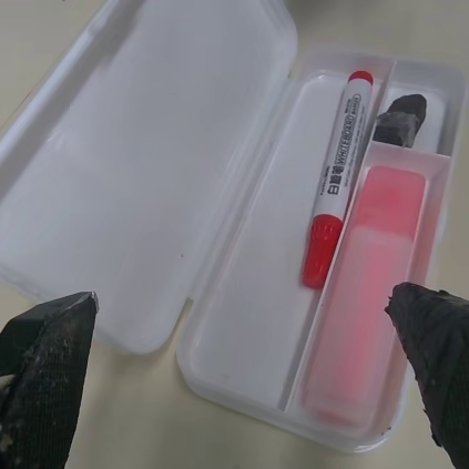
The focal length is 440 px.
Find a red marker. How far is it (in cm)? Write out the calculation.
Position in the image: (343, 152)
Edges: (322, 175), (352, 182)
Span in pixels = sqrt((352 - 322)^2 + (182 - 175)^2) = 31 px
Physical span: about 1.4 cm
Distance from the camera = focal length * physical span / span in pixels = 440 * 1.4 / 31 = 19.9 cm
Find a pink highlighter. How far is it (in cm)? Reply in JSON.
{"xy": [353, 344], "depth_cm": 17.2}
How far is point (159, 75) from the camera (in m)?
0.18
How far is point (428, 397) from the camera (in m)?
0.09
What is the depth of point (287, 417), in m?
0.17
